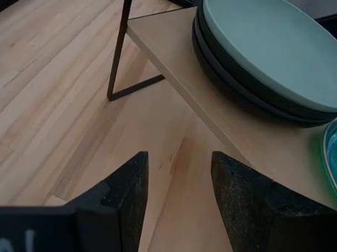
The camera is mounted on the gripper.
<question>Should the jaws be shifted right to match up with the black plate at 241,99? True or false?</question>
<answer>True</answer>
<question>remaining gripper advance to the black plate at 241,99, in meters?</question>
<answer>0.127</answer>
